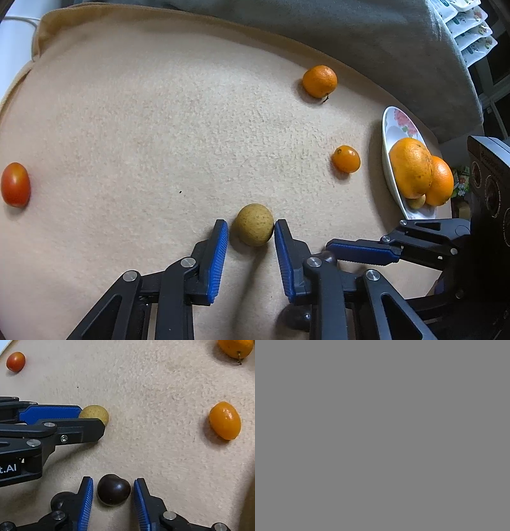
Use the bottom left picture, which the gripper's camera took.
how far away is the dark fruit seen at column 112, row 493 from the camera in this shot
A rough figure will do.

12 centimetres

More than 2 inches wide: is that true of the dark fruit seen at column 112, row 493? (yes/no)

no

